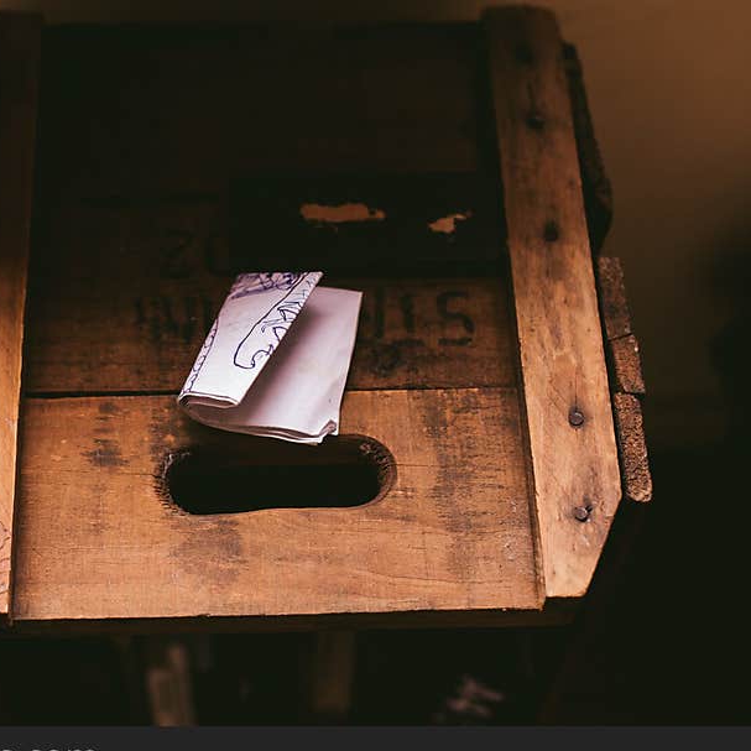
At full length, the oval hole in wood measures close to 109 mm.
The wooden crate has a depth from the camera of 821 mm.
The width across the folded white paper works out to 64 mm.
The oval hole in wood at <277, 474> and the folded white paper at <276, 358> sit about 100 mm from each other.
